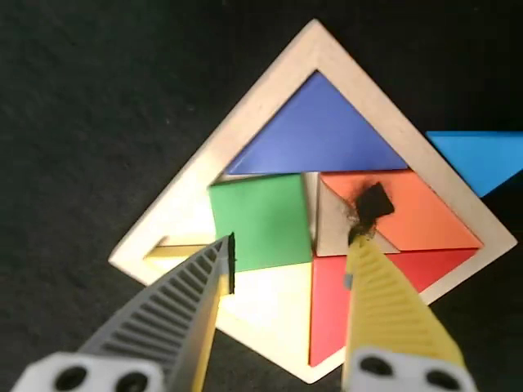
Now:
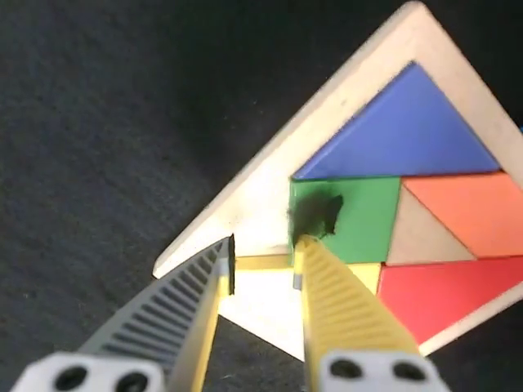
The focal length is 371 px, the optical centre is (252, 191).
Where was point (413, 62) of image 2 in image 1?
[316, 70]
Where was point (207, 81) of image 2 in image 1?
[149, 89]
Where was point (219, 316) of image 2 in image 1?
hidden
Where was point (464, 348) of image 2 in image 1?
hidden
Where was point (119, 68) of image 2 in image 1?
[75, 79]
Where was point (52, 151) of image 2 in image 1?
[22, 149]
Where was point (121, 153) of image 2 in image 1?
[80, 151]
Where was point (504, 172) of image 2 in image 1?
[412, 171]
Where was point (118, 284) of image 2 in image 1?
[82, 270]
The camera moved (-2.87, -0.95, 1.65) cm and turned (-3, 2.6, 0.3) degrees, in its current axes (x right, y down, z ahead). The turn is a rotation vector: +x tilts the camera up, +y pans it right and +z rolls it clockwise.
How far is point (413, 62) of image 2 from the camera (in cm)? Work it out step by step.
Match in image 1: (316, 70)
Lens distortion: small
Corrected for the turn = (316, 70) rotated by (3, -2.6, -0.3) degrees = (299, 49)
Parallax in x = 299 - 413 = -114 px
Pixels from centre = 299 - 252 = 47 px
Depth = (focal length * move right - pixels from centre * move ahead) / parallax = (371 * (-2.87) - 47 * 1.65) / (-114) = (-1064.77 - 77.55) / (-114) = -1142.32 / (-114) = 10.0 cm
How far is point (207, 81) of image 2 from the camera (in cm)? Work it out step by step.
Match in image 1: (149, 89)
Lens distortion: small
Corrected for the turn = (149, 89) rotated by (3, -2.6, -0.3) degrees = (128, 67)
Parallax in x = 128 - 207 = -79 px
Pixels from centre = 128 - 252 = -124 px
Depth = (focal length * move right - pixels from centre * move ahead) / parallax = (371 * (-2.87) - (-124) * 1.65) / (-79) = (-1064.77 - (-204.6)) / (-79) = -860.17 / (-79) = 10.9 cm
